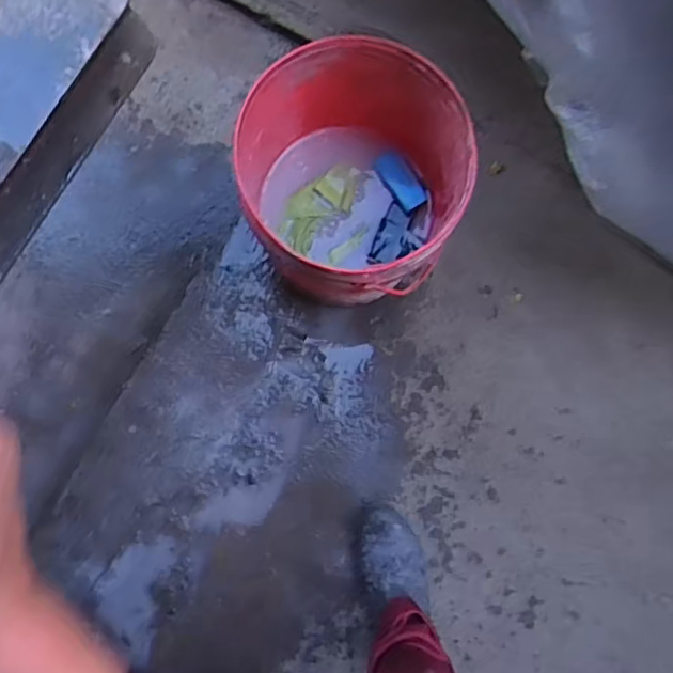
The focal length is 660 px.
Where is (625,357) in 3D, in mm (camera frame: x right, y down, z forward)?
(508, 37, 1161)

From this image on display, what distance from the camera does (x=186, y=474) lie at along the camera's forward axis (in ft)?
3.73

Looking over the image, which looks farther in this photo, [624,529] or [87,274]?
[87,274]

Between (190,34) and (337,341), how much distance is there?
698mm

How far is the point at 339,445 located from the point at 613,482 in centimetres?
47.2

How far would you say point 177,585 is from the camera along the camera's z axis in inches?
44.05

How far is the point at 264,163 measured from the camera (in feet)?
3.52

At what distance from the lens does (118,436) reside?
1.14 m

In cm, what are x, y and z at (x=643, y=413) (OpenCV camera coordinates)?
(55.0, 13.9, 118.3)

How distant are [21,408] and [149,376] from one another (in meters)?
0.26

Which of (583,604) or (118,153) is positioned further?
(118,153)

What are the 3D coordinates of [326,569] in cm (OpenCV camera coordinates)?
(-1.7, 39.0, 110.4)

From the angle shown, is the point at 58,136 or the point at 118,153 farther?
the point at 118,153

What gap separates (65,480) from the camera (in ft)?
3.75

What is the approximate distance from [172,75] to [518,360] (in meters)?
0.87

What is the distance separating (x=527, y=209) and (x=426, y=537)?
2.014 feet

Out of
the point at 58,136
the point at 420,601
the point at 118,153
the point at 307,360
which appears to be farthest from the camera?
the point at 118,153

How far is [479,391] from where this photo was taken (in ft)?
3.81

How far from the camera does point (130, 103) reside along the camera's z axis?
1309 millimetres

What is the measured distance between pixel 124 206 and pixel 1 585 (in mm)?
1101

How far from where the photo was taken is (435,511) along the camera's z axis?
1130 mm

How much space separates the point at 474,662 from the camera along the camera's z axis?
3.588 ft

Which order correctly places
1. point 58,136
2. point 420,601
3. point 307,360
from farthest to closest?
point 307,360 → point 420,601 → point 58,136
